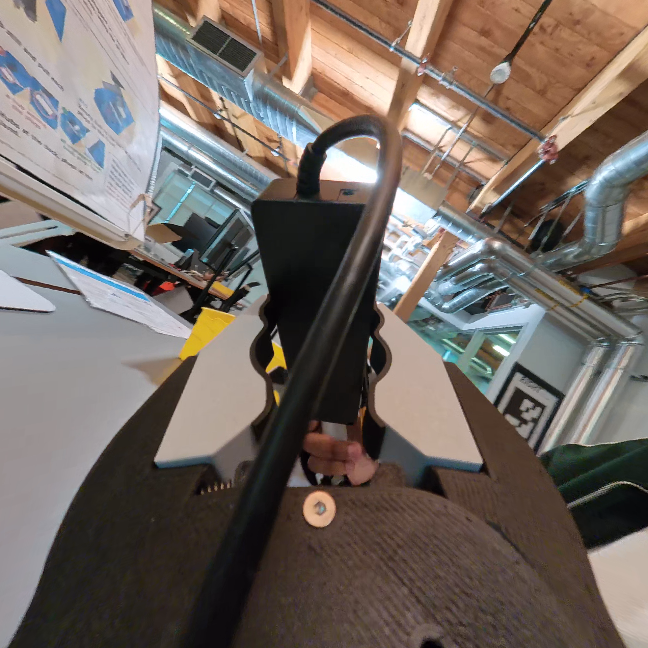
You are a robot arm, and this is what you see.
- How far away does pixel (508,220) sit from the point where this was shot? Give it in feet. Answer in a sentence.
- The depth is 10.5 feet.
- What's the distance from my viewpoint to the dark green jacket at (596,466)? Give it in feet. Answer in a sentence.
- It's roughly 1.0 feet from the lens.
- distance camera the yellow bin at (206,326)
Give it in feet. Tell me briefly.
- 1.6 feet or so.
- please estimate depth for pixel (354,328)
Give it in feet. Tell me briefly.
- Approximately 0.4 feet.
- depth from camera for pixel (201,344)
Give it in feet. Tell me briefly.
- Depth: 1.6 feet.
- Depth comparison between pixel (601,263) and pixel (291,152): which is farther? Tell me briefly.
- Pixel (291,152), I'd say.
